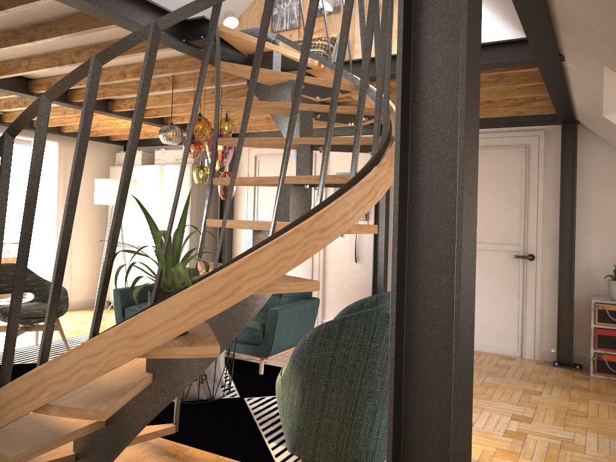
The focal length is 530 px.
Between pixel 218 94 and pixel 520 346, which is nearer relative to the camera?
pixel 218 94

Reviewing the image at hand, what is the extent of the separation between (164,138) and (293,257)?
2605 millimetres

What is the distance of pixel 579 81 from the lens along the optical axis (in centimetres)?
350

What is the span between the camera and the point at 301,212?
275 cm

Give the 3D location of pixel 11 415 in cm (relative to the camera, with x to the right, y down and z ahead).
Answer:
(-110, 77, 197)

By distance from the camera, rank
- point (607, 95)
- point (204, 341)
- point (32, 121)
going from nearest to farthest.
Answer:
point (204, 341), point (607, 95), point (32, 121)

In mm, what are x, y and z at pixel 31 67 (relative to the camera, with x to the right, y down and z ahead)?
(-2035, -1035, 3923)

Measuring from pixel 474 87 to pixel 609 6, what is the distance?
1.31 metres

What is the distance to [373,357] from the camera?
2.69 meters

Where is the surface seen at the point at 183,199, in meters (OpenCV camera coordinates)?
(-1.61, -0.12, 6.89)

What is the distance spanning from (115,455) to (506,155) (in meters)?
4.60

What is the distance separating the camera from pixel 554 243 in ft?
17.4

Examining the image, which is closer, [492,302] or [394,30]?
[492,302]

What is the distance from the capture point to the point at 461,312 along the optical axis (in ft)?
3.26

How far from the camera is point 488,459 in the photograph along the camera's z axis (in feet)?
10.0

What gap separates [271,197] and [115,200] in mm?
1980

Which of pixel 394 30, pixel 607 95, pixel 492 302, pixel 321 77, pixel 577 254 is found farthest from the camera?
pixel 394 30

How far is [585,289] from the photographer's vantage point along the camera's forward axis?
5.17m

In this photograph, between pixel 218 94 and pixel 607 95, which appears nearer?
pixel 218 94

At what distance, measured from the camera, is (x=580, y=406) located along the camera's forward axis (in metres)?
4.00

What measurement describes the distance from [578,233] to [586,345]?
1080 millimetres

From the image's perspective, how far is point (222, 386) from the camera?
4.23 meters

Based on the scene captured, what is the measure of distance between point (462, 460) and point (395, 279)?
370 mm
